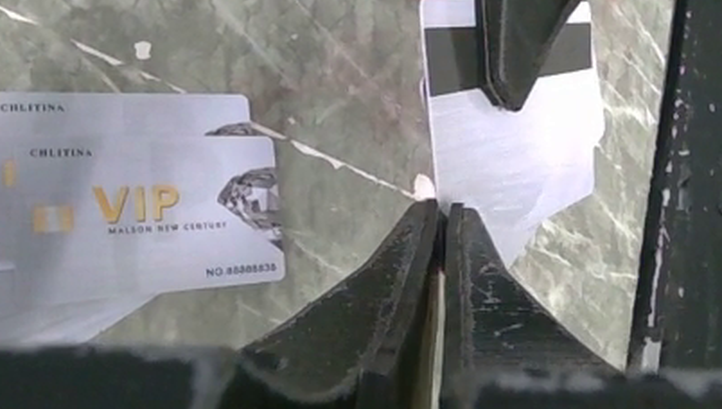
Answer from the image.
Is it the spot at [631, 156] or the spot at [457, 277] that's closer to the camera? The spot at [457, 277].
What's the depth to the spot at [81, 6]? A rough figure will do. Approx. 11 inches.
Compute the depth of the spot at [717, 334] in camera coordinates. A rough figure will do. Approx. 16 inches.
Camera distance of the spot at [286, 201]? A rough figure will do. Approx. 12 inches.
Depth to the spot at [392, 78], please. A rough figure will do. Approx. 13 inches.
